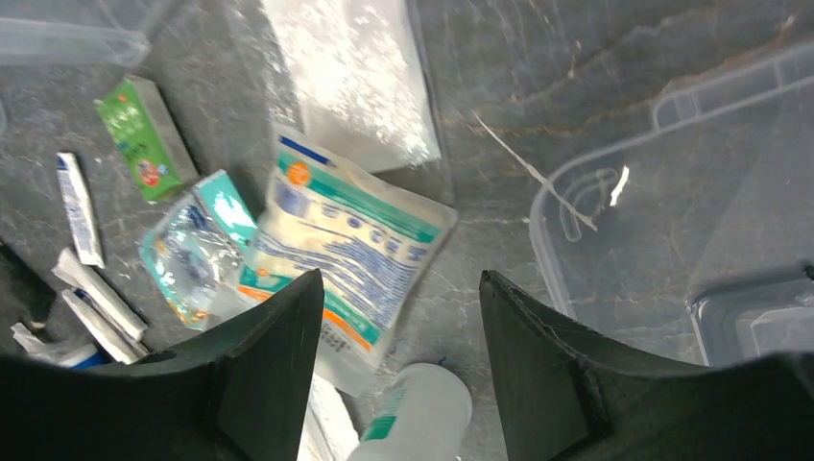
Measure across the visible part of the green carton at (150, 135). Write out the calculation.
Physical size ≈ 3.4 cm
Edges: (120, 151), (174, 124)
Size in pixels = √((174 − 120)² + (151 − 124)²) = 60 px
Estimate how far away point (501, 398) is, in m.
0.118
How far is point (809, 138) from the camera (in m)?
0.136
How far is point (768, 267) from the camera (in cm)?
15.2
